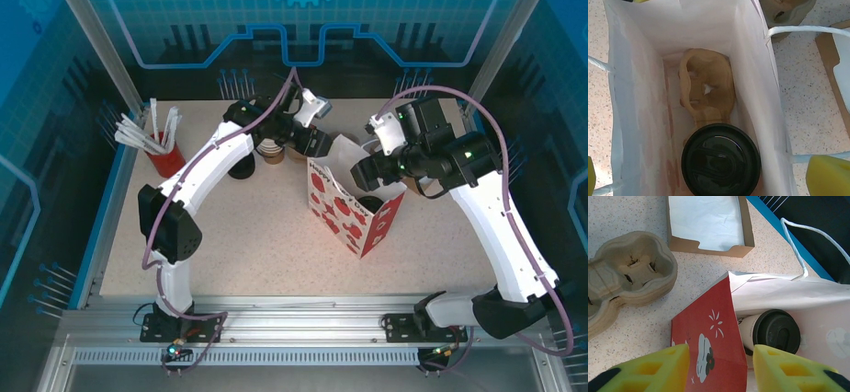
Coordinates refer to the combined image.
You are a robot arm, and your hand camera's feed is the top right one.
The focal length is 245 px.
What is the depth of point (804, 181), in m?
0.38
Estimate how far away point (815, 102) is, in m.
0.41
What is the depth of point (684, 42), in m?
0.32
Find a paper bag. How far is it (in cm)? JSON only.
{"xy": [702, 12], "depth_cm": 23.6}
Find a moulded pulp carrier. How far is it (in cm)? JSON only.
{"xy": [707, 87], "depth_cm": 41.0}
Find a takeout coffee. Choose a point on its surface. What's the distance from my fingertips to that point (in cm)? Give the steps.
Where the fingertips would meet: pixel (700, 167), depth ≈ 9.3 cm
Takeout coffee: pixel (720, 165), depth ≈ 26.2 cm
Ahead = object depth - fingertip depth = 26.2 - 9.3 = 16.9 cm
Right of the fingertips ≈ 2.5 cm
Down from the fingertips ≈ 6.0 cm
Straight-line distance = √(ahead² + right² + down²) = √(16.9² + 2.5² + 6.0²) = 18.1 cm
